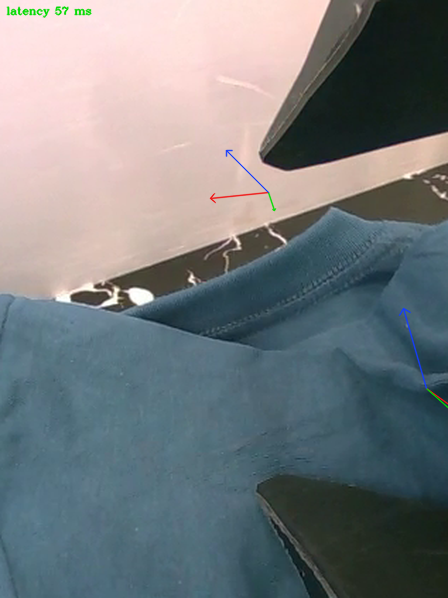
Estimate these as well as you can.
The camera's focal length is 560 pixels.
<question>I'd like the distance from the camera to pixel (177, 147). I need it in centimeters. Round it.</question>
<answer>22 centimetres.</answer>
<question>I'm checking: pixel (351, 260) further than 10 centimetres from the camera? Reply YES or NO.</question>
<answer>YES.</answer>
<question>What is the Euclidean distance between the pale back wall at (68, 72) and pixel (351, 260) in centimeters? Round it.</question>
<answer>11 centimetres.</answer>
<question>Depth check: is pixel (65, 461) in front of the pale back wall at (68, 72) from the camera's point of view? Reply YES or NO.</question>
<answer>YES.</answer>
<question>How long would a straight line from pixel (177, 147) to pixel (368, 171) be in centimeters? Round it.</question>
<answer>10 centimetres.</answer>
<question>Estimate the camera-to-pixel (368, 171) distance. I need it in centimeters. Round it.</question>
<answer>26 centimetres.</answer>
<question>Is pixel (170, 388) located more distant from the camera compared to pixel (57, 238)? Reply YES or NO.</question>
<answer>NO.</answer>
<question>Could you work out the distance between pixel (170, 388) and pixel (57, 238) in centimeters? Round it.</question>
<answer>10 centimetres.</answer>
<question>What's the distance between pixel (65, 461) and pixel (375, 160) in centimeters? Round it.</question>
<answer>20 centimetres.</answer>
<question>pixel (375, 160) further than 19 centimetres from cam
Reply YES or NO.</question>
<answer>YES.</answer>
